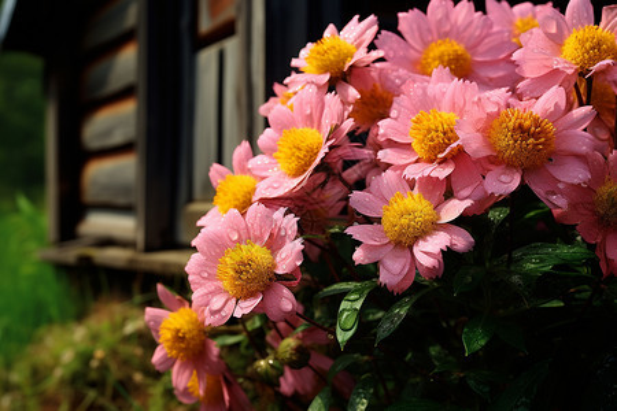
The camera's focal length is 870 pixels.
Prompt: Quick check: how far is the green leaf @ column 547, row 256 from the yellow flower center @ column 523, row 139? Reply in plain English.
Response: A string stretched from the green leaf @ column 547, row 256 to the yellow flower center @ column 523, row 139 would measure 0.070 m.

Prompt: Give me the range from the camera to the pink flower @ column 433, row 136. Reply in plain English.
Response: The depth of the pink flower @ column 433, row 136 is 0.515 m.

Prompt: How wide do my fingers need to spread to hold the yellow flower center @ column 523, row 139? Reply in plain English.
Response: To grasp the yellow flower center @ column 523, row 139, the gripper must open about 0.038 m.

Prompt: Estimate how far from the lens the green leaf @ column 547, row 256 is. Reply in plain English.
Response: The distance from the camera to the green leaf @ column 547, row 256 is 0.506 m.

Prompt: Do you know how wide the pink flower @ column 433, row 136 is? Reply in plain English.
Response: The span of the pink flower @ column 433, row 136 from edge to edge is 0.084 m.

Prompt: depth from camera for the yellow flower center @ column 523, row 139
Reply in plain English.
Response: The depth of the yellow flower center @ column 523, row 139 is 0.498 m.

